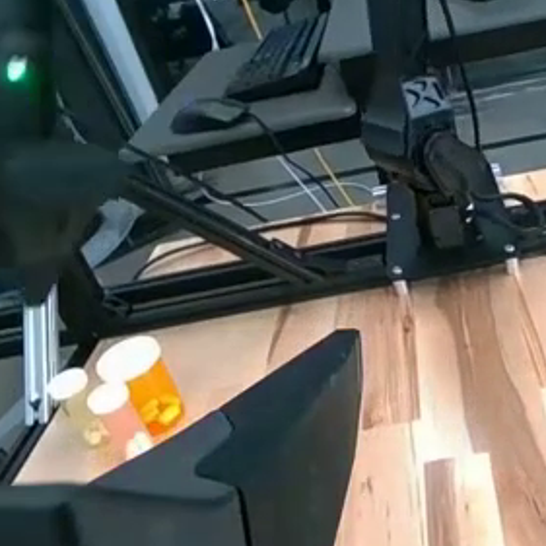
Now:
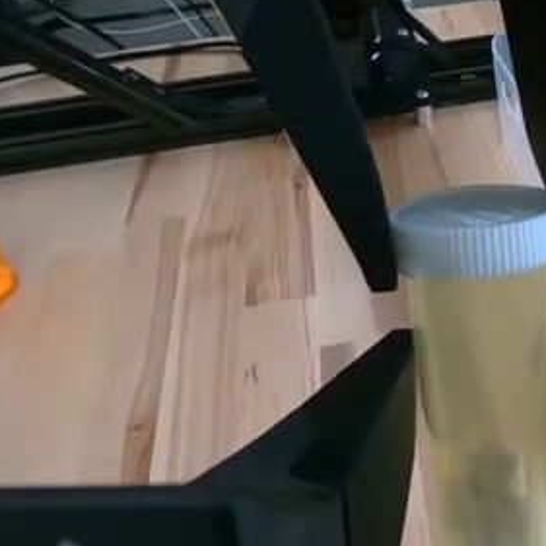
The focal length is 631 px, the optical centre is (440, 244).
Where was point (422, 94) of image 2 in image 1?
[509, 248]
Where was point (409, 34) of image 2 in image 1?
[497, 200]
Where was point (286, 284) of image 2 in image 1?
[396, 410]
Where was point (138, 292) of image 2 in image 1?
hidden
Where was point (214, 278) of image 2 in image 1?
hidden
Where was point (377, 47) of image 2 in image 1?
[470, 213]
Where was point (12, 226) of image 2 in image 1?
[181, 365]
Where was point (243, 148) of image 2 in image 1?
[361, 299]
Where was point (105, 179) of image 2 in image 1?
[252, 326]
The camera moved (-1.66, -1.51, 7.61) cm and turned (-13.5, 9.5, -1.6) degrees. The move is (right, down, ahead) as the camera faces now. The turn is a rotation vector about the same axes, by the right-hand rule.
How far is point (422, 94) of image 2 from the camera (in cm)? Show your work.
Match in image 1: (509, 248)
Lens distortion: small
With the camera's turn undone = (509, 248) rotated by (13.5, -9.5, 1.6) degrees = (406, 97)
Disparity in x = 406 - 422 = -16 px
Pixels from centre = 406 - 440 = -34 px
Depth = (focal length · move right - pixels from centre · move ahead) / disparity = (631 · (-1.66) - (-34) · 7.61) / (-16) = (-1047.46 - (-258.74)) / (-16) = -788.72 / (-16) = 49.3 cm
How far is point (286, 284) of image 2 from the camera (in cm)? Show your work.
Match in image 1: (396, 410)
Lens distortion: small
With the camera's turn undone = (396, 410) rotated by (13.5, -9.5, 1.6) degrees = (289, 257)
Disparity in y = 257 - 284 = -27 px
Pixels from centre = 257 - 244 = 13 px
Depth = (focal length · move down - pixels from centre · move ahead) / disparity = (631 · (-1.51) - 13 · 7.61) / (-27) = (-952.81 - 98.93) / (-27) = -1051.74 / (-27) = 39.0 cm
